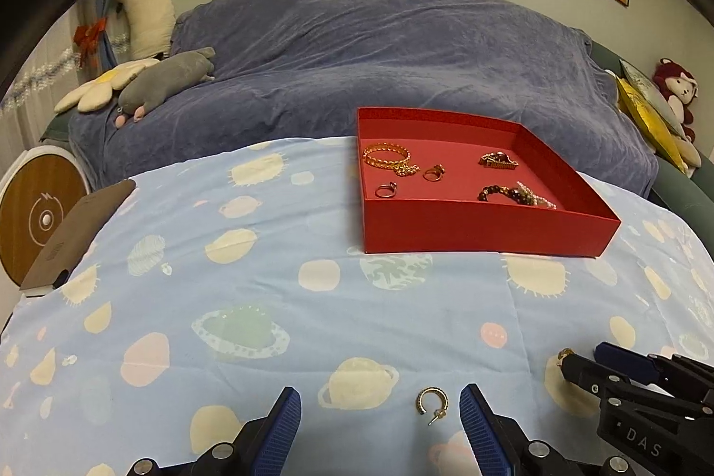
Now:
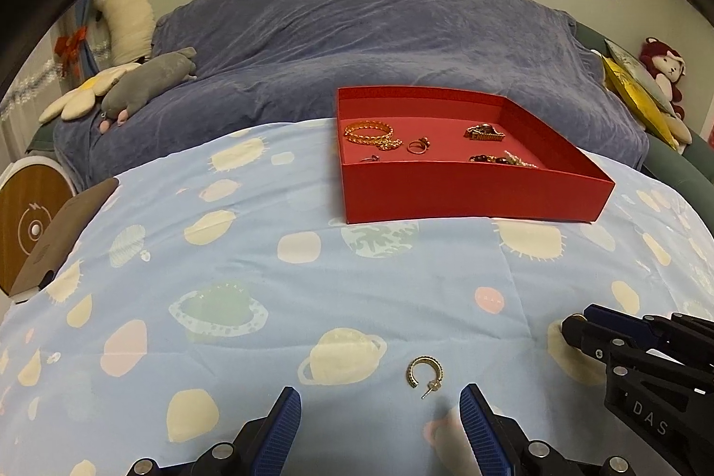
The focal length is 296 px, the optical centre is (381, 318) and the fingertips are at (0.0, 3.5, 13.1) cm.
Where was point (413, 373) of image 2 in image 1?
[422, 402]
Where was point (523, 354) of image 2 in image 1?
[521, 387]
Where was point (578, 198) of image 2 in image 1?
[584, 236]
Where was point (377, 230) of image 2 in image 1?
[393, 262]
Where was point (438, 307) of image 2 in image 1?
[447, 340]
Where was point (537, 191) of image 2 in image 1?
[545, 229]
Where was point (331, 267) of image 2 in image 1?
[349, 296]
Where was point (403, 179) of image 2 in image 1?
[420, 217]
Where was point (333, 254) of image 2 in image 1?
[351, 283]
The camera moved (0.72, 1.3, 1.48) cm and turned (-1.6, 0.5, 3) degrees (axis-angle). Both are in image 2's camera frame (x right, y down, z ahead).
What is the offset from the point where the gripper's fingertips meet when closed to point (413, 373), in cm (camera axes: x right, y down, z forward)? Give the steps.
In image 1: (422, 402)
Lens distortion: small
Corrected for the turn = (422, 402) rotated by (1.6, -0.5, -3) degrees = (423, 391)
Shift in y = 391 − 373 = 18 px
Pixels from centre = 391 − 318 = 73 px
Depth = (focal length × move down − pixels from centre × move ahead) / shift = (296 × 1.3 − 73 × 1.48) / 18 = (384.8 − 108.04) / 18 = 276.76 / 18 = 15.4 cm
Right of the camera = (x − centre x) × depth / focal length = (413 − 381) × 15.4 / 296 = 1.7 cm
Down from the camera = (y − centre y) × depth / focal length = (373 − 318) × 15.4 / 296 = 2.9 cm
Offset = (right, down, depth) − fingertips = (1.7, 2.9, 15.4) − (0.0, 3.5, 13.1) = (1.7, -0.6, 2.3) cm
Would closing now pinch that exact spot? no
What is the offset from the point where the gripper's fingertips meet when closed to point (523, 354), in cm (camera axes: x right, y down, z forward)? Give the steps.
In image 1: (521, 387)
Lens distortion: too large to triangulate
Estimated depth ≈ 15.2 cm
Right of the camera ≈ 8.0 cm
Down from the camera ≈ 2.1 cm
Offset = (right, down, depth) − fingertips = (8.0, 2.1, 15.2) − (0.0, 3.5, 13.1) = (8.0, -1.4, 2.1) cm
Would closing now pinch that exact spot? no
